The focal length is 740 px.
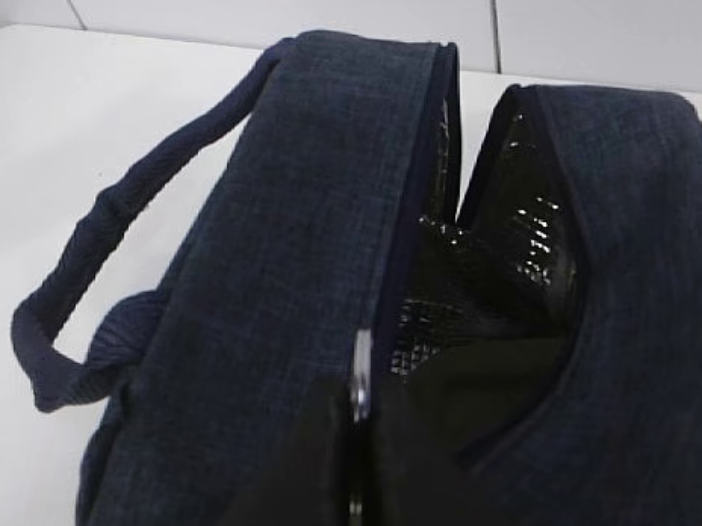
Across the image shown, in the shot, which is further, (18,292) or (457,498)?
(18,292)

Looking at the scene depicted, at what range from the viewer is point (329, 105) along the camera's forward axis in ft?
0.718

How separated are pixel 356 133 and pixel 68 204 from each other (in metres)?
0.381

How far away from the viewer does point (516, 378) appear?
0.347 meters

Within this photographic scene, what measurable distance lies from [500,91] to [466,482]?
1.494 feet

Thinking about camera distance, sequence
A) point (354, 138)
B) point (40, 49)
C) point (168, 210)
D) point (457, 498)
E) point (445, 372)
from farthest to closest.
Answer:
point (40, 49), point (168, 210), point (445, 372), point (354, 138), point (457, 498)

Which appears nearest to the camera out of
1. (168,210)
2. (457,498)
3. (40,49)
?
(457,498)

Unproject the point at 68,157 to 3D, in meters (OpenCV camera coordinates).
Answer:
(-0.214, -0.080, 0.572)

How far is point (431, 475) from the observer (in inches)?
3.40

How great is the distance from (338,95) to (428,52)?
3.3cm

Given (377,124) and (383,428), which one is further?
(377,124)

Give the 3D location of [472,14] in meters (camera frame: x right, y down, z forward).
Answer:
(0.081, -0.165, 0.495)

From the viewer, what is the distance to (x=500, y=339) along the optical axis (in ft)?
1.189

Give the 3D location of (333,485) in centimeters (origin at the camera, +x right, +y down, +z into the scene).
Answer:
(-0.2, 2.6, 8.5)

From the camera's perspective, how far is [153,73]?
0.619 metres

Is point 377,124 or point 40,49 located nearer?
point 377,124

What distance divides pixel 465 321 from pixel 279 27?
12.75 inches

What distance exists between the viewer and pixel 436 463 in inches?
3.51

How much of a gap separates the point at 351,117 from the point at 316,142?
0.013m

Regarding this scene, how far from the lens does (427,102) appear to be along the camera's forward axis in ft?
0.712

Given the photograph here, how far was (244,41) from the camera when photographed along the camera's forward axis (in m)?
0.616

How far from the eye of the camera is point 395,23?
531 millimetres

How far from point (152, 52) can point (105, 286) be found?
25.5 centimetres
